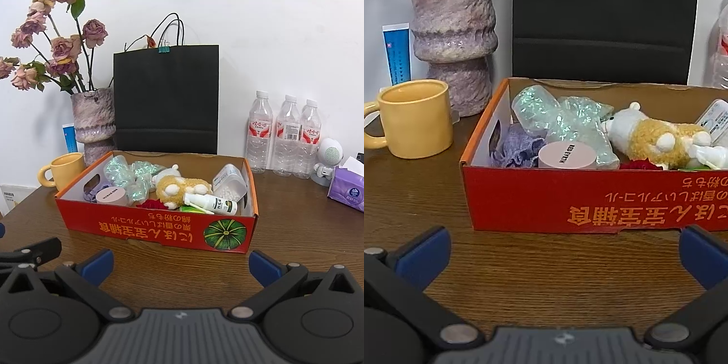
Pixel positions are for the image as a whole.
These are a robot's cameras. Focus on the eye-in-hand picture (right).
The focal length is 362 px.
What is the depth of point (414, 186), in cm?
37.2
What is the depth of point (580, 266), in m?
0.28
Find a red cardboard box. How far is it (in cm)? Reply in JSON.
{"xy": [618, 202], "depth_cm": 29.3}
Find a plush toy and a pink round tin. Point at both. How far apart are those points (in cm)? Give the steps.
Plush toy: pixel (658, 136), depth ≈ 36.9 cm
Pink round tin: pixel (567, 155), depth ≈ 33.6 cm
Difference across the image ≈ 9.7 cm
Depth difference = 36.9 - 33.6 = 3.3 cm
Distance = √(difference across the image² + depth difference²) = √(9.7² + 3.3²) = 10.2 cm
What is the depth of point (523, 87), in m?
0.48
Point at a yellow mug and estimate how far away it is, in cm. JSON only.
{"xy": [415, 117], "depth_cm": 40.3}
